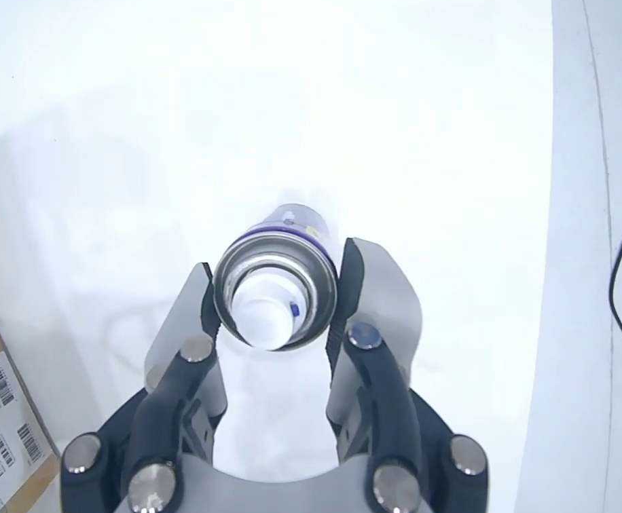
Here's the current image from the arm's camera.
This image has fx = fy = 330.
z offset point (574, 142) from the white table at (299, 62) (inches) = 20.8
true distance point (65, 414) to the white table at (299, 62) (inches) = 12.3
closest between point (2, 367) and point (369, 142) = point (369, 142)
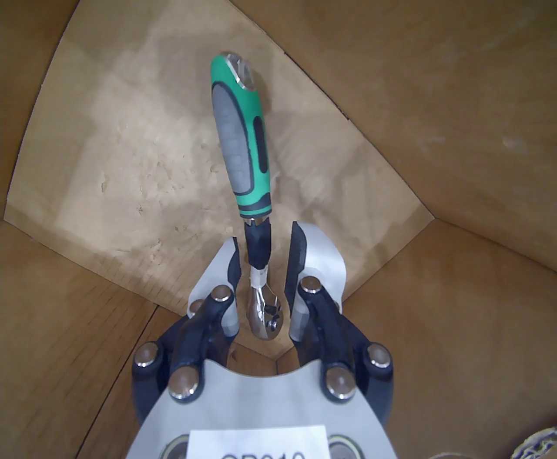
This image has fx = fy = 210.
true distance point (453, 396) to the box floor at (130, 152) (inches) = 10.1
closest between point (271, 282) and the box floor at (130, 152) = box floor at (130, 152)
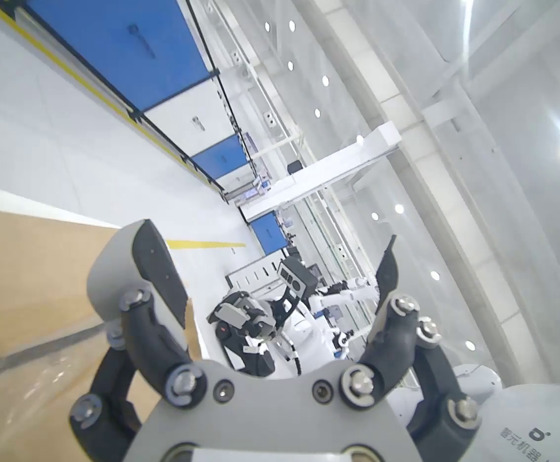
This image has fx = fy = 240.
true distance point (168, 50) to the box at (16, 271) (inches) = 107.0
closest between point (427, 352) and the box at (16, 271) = point (427, 352)
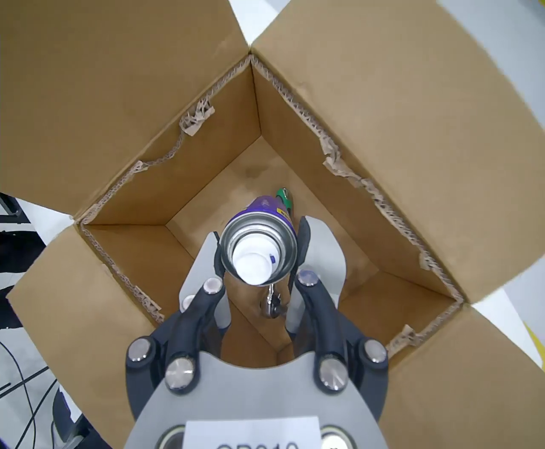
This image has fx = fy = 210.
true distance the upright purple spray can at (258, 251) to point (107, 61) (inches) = 6.3
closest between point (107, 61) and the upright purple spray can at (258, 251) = upright purple spray can at (258, 251)
